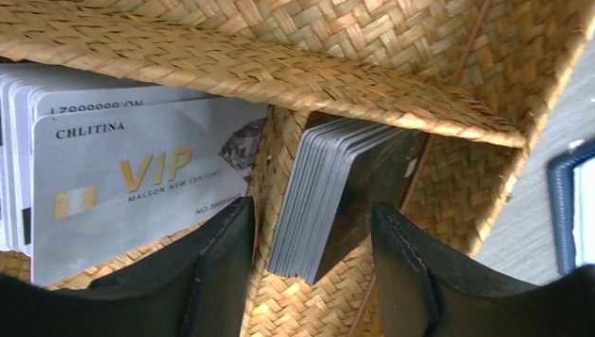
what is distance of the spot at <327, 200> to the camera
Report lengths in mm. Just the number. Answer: 128
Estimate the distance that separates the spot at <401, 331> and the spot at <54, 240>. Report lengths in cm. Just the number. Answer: 9.6
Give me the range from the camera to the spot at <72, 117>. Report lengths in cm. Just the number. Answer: 10.3
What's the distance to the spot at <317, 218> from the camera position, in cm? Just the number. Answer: 13.2
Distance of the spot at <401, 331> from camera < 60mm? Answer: no
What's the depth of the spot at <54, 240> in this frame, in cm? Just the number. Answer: 11.6
